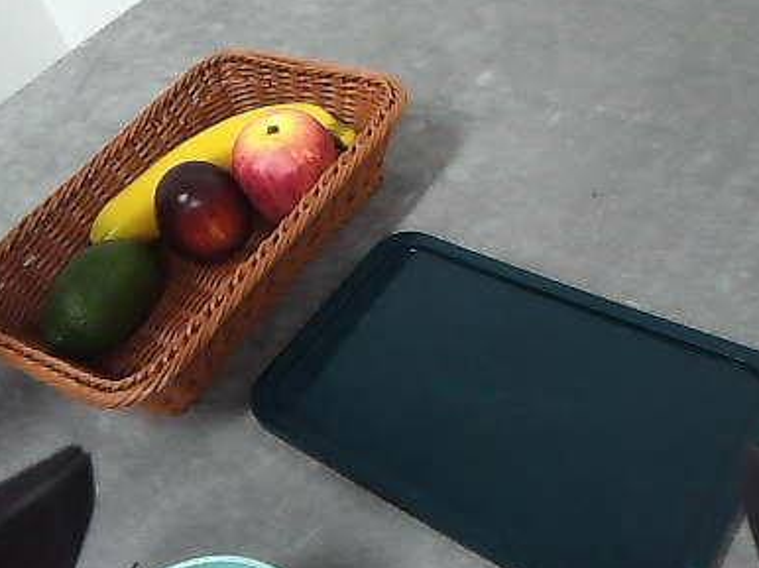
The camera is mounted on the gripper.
Operator: how far left or right do the fingers have to go to be in line with the dark flat tray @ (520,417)
Robot: Right 0.056 m.
Operator: How much left-right adjustment before the fingers are lined up with the basket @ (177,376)?
Robot: Left 0.133 m.
Operator: In the approach direction, what's the distance between the fingertips and the dark flat tray?
Robot: 0.311 m.
Operator: Range to the basket?
Robot: 0.492 m.
